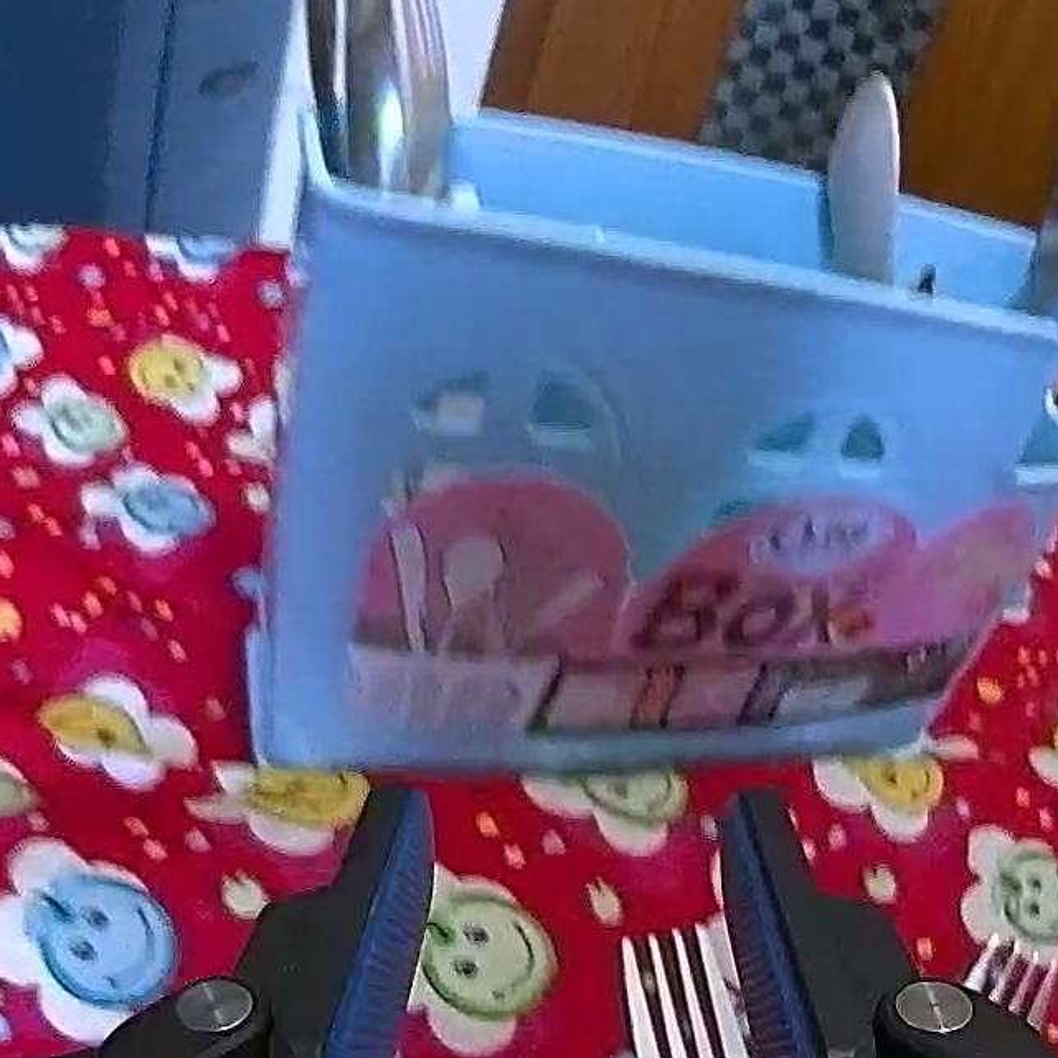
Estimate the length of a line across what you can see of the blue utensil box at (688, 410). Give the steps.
Real size ≈ 14.1 cm
Endpoints: (650, 766), (717, 151)
Size in pixels = √((717 - 650)² + (766 - 151)²) = 619 px
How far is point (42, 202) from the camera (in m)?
0.791
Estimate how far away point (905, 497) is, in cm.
20.1
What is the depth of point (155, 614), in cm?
25.2
